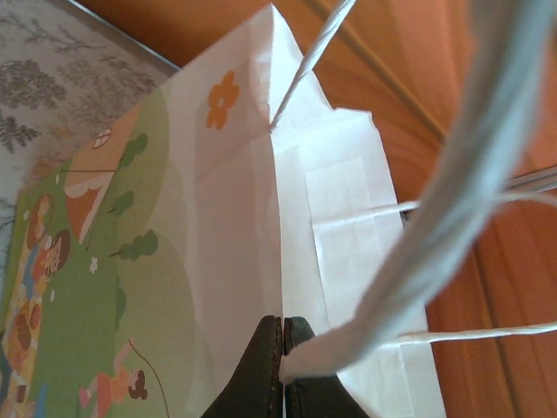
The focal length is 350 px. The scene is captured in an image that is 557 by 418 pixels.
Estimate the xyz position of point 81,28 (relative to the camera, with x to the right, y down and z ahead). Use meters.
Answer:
(-0.220, -0.201, 0.388)

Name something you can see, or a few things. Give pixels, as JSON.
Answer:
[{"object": "white loop handle", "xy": [420, 257]}]

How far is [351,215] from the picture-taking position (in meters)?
0.216

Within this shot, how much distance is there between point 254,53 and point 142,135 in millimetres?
83

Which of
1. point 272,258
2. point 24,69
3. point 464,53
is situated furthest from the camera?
point 464,53

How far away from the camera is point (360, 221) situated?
0.213 metres

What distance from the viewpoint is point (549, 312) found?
0.692 m

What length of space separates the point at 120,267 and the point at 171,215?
48 mm

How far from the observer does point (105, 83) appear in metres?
0.391

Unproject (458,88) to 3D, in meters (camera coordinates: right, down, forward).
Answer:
(0.287, -0.192, 0.561)

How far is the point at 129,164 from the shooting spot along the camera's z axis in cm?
19.9

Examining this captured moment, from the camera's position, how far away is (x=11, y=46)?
0.329 metres

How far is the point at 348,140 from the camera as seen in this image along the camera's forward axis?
215 millimetres

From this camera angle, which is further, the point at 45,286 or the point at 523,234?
the point at 523,234

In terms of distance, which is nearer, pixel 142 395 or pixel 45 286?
pixel 142 395

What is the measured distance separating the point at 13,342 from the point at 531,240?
2.914 ft

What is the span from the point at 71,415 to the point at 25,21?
1.200 feet

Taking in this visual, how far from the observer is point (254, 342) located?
0.074 meters
